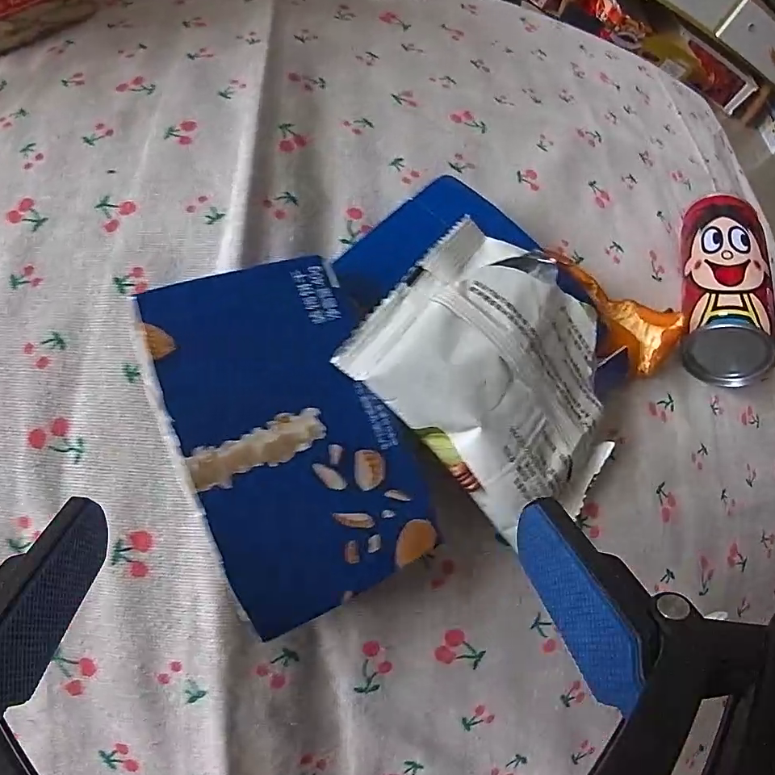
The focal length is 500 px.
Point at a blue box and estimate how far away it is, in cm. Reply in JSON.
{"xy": [282, 429], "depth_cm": 11.6}
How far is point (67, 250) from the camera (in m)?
0.148
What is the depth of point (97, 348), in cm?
13.9
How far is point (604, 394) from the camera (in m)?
0.163
